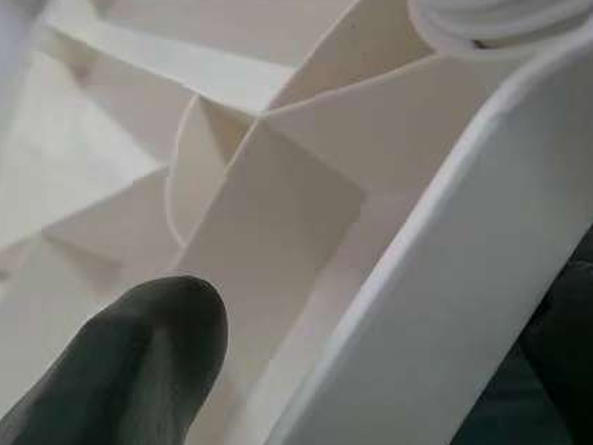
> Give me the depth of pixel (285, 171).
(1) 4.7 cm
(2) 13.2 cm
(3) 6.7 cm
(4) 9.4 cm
(2) 13.2 cm
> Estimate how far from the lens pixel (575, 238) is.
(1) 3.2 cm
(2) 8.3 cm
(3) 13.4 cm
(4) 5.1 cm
(2) 8.3 cm
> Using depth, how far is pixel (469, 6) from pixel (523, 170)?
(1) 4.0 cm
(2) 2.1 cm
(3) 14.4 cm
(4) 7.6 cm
(2) 2.1 cm
